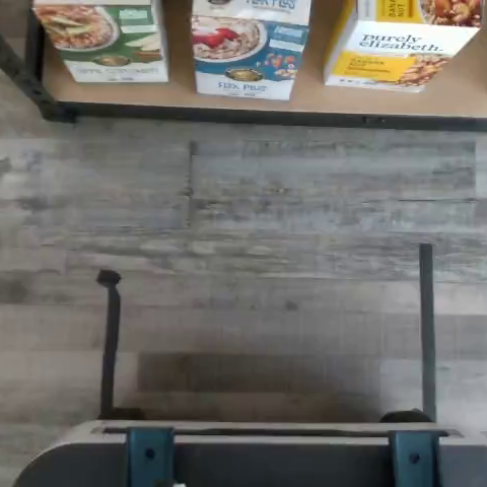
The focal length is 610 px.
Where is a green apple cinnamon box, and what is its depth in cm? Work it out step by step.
Position in the image: (109, 41)
Opposite edges: (51, 41), (164, 41)
Size in the image = 164 - 51 = 113 px
Physical size ≈ 13.0 cm
Distance = focal length · physical size / size in the image = 610 · 13.0 / 113 = 70.2 cm
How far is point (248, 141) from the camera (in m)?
0.91
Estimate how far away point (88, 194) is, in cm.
91.2
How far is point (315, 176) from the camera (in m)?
0.91
